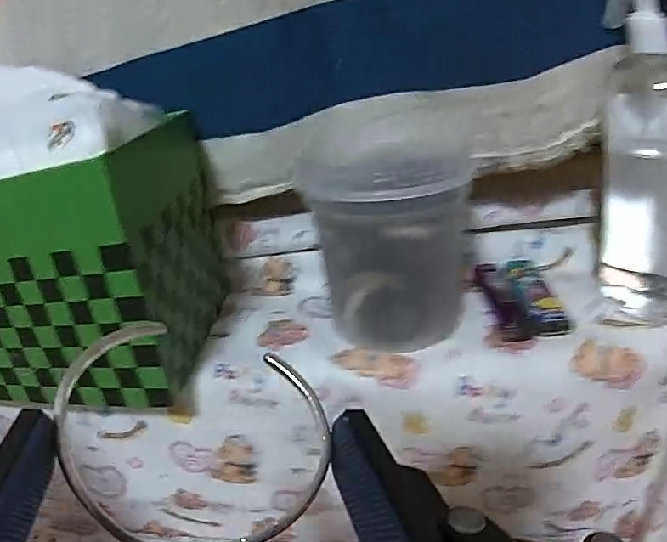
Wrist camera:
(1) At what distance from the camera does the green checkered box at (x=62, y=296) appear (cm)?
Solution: 22.1 cm
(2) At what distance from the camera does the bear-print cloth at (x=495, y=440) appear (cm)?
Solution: 26.8 cm
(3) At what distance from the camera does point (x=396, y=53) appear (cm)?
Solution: 28.7 cm
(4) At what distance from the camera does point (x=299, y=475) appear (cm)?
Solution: 28.9 cm
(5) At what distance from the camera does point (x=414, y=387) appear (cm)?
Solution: 26.1 cm
